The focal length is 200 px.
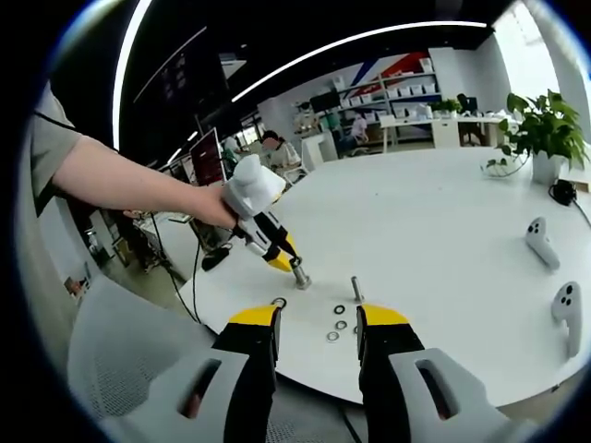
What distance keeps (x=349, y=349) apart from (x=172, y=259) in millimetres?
2167

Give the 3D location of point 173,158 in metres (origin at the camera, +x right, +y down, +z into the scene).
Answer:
(-4.177, -1.898, 4.645)

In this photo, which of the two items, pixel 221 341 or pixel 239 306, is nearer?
pixel 221 341

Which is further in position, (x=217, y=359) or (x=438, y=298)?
(x=438, y=298)

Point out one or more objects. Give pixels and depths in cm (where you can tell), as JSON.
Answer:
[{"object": "thinner threaded stud", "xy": [356, 288], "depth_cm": 29.1}, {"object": "potted plant", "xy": [545, 129]}, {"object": "thick stud", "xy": [302, 275], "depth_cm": 37.0}]

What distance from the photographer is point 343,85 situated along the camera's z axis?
483.7 centimetres

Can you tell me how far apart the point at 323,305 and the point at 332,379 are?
0.473 feet

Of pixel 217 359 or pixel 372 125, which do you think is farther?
pixel 372 125

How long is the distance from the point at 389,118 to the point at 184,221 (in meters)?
3.040

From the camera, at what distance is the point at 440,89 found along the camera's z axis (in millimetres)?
3484

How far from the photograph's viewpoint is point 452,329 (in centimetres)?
19.3

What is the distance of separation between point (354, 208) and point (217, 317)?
1.642 ft

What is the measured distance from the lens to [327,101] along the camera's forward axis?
3.745 meters

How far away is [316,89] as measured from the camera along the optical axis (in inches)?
202.60

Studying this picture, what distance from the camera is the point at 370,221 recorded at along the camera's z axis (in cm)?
51.3

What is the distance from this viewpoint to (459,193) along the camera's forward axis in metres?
0.472

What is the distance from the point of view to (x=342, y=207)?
2.118ft

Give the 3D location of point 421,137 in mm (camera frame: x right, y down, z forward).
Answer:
(2997, -2231, 4314)
